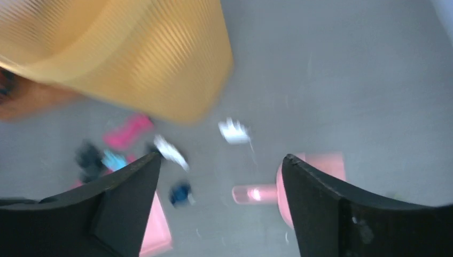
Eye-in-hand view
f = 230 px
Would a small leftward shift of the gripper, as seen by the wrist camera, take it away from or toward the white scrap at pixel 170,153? toward
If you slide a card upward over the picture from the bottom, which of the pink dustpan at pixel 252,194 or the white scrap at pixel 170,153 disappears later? the white scrap
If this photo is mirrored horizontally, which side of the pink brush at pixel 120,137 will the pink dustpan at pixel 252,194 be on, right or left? left
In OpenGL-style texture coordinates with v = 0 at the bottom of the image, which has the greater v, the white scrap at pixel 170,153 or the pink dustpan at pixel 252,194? the white scrap
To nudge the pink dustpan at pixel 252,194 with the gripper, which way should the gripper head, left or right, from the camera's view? right
